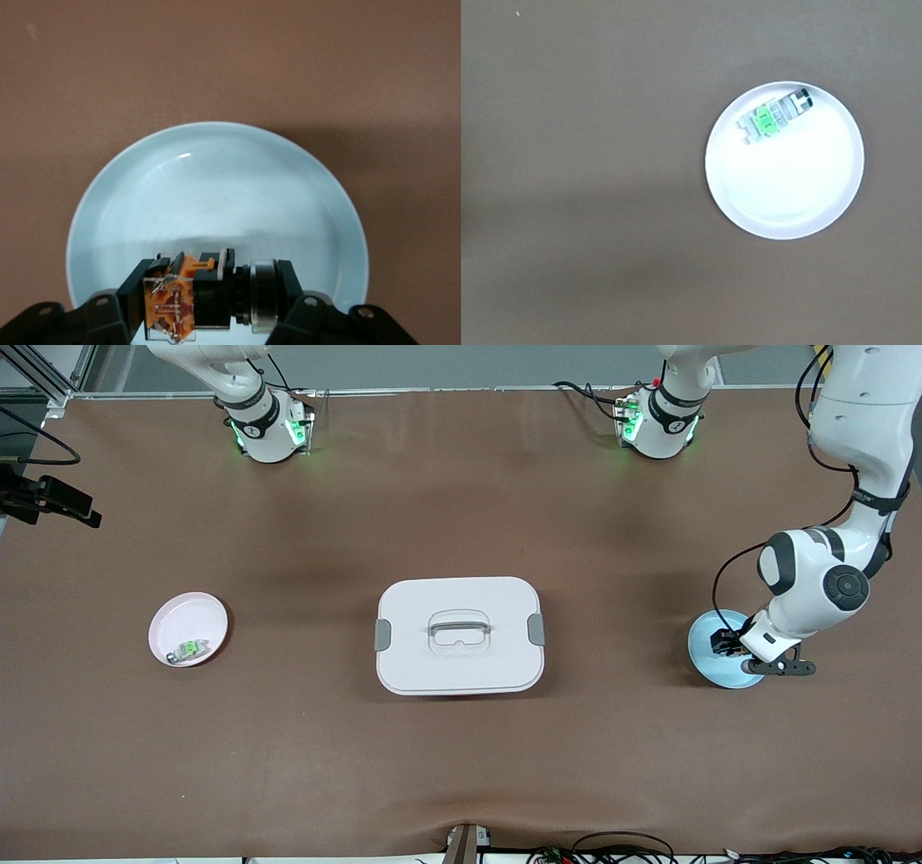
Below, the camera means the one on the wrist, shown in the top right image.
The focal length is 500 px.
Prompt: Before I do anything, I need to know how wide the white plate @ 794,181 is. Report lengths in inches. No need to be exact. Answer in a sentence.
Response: Side to side, the width of the white plate @ 794,181 is about 7 inches.

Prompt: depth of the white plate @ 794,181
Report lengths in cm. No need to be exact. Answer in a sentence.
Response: The depth of the white plate @ 794,181 is 60 centimeters.

